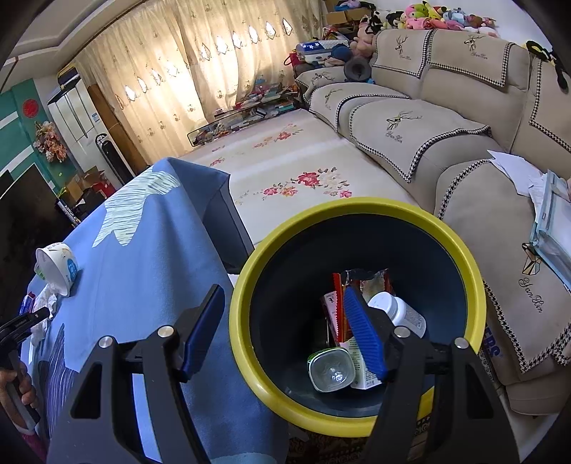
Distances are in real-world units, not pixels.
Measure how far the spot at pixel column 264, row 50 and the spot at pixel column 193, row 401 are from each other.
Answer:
2.85 meters.
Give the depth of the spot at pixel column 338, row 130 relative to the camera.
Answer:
1.34 meters.
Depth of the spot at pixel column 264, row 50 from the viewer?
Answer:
1.88 meters.
